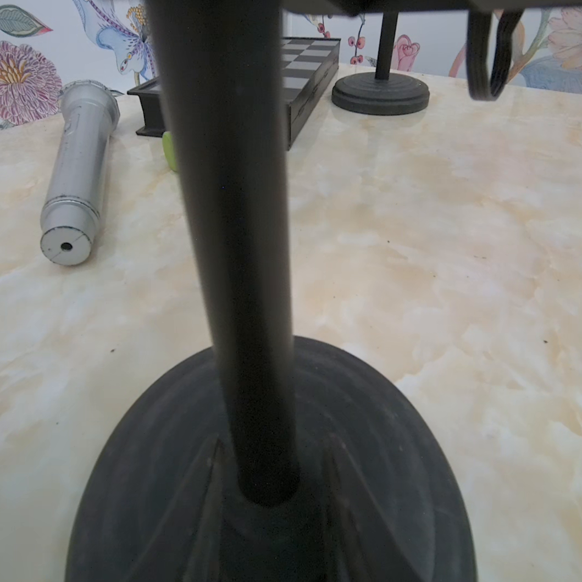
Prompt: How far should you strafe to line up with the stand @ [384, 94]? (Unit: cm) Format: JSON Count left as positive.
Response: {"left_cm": -12.2}

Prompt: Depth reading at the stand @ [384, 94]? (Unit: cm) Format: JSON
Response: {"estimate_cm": 41.0}

